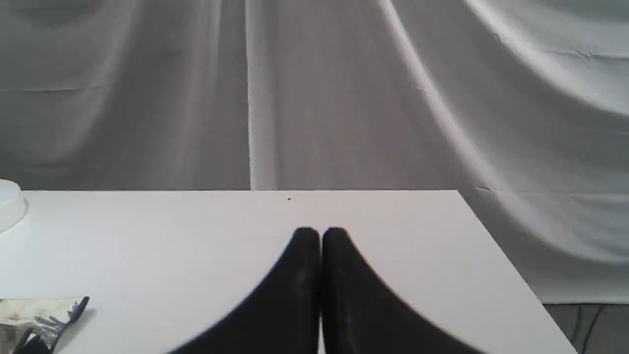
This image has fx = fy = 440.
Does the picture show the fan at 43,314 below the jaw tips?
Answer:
Yes.
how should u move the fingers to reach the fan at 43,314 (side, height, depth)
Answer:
26.1 cm to the left / 22.0 cm down / 25.0 cm forward.
